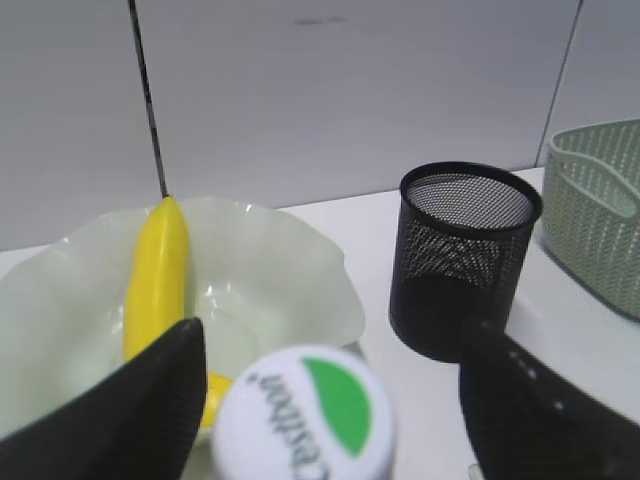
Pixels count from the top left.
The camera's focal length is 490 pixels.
- distance from fingertips to the white cap at [305, 421]? Roughly is fine. Answer in a sentence.
- The gap from the gripper tips to the white cap at [305, 421] is around 4 cm.
